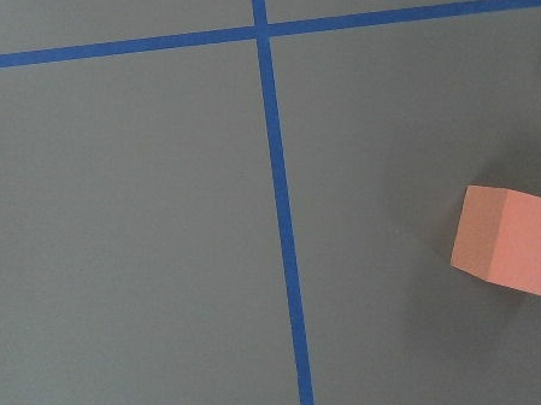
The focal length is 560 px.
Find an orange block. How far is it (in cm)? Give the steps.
Pixel: (525, 245)
Edges: (514, 288), (537, 197)
Size in the image = √((537 − 514)² + (288 − 197)²) = 94 px
Actual size ≈ 5.8 cm
Distance = focal length × actual size / size in the image = 560 × 5.8 / 94 = 34.6 cm
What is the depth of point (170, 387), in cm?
40.9
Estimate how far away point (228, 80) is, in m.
0.423
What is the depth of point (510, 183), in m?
0.414
